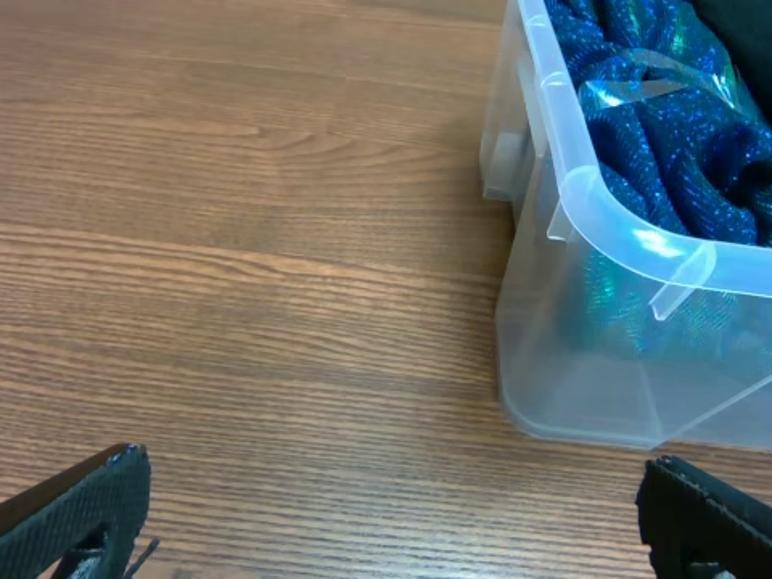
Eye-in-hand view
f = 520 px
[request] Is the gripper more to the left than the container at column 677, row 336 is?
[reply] Yep
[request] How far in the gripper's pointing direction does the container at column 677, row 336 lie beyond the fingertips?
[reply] ~0.076 m
